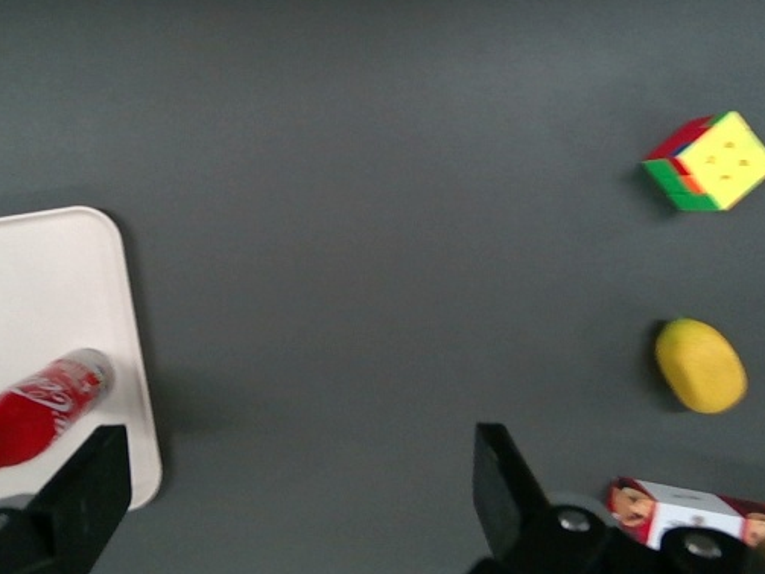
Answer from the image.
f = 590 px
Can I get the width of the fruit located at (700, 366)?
roughly 5.9 cm

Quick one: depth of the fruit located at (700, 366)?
roughly 46.9 cm

